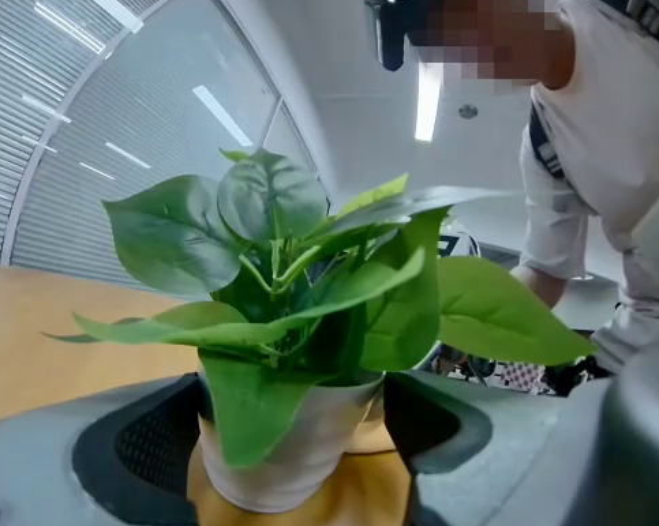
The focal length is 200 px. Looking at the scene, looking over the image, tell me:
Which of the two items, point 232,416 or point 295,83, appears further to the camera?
point 295,83

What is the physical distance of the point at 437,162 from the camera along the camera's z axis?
2.65 meters

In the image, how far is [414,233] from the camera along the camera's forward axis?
9.1cm

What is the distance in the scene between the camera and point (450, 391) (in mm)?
73

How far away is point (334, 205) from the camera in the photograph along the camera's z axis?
3.70 metres

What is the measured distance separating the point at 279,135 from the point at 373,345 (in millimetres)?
1963

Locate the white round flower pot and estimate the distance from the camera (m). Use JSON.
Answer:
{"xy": [296, 455], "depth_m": 0.079}

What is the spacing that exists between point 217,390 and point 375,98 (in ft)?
9.47

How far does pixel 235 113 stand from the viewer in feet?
3.52

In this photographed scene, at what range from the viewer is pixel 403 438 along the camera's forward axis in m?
0.08

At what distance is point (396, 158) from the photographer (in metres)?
2.85

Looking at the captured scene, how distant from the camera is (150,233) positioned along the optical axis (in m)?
0.09

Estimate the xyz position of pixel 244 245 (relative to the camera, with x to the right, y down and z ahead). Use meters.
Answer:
(-0.051, -0.011, 0.117)

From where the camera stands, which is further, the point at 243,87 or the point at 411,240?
the point at 243,87

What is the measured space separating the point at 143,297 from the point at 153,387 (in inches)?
22.76

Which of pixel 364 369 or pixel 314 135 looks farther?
pixel 314 135

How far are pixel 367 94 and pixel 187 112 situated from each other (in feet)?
6.94

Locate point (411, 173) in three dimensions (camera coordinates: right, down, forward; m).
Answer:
(1.272, -1.363, 3.017)
